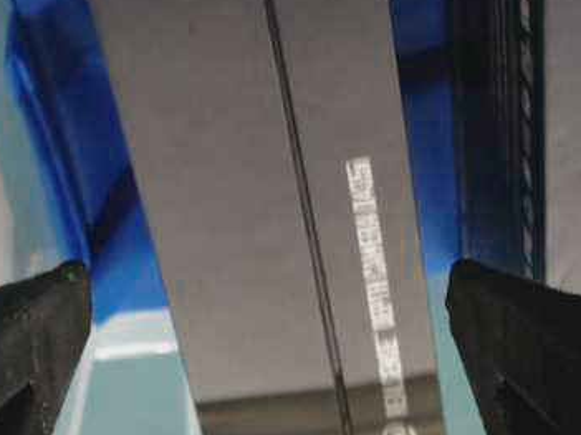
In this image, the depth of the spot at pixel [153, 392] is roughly 284 millimeters.
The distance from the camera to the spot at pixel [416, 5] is 275 millimeters.
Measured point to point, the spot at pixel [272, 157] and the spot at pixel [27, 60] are 86 millimeters apart.
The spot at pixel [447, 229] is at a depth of 303 millimeters.
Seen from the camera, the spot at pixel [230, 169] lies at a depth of 195 millimeters.
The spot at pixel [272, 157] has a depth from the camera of 195 millimeters.
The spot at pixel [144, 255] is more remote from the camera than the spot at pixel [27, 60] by 42 millimeters.
